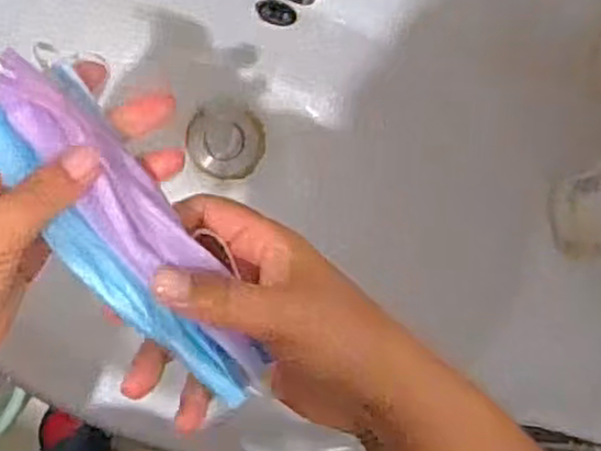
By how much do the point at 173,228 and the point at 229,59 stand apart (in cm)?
33.9

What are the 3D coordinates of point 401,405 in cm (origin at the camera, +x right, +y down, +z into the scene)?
(4.1, 7.7, 36.4)

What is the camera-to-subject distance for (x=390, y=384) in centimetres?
36.4

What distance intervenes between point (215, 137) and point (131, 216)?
0.354 m

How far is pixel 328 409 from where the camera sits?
37.8 cm

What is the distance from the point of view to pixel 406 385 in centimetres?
36.6

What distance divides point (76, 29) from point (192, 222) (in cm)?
28.4

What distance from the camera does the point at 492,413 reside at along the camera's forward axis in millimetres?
372

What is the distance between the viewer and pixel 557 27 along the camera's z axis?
2.060 ft

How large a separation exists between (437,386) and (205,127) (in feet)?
1.208

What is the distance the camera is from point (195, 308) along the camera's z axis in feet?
1.132

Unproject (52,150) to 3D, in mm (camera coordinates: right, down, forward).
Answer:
(-108, -32, 332)

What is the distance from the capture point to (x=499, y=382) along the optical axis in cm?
63.3

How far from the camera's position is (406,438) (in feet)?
1.199

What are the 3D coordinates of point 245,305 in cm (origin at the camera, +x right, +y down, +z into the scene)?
(-2.6, 3.4, 35.0)

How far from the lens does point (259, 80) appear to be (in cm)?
67.2
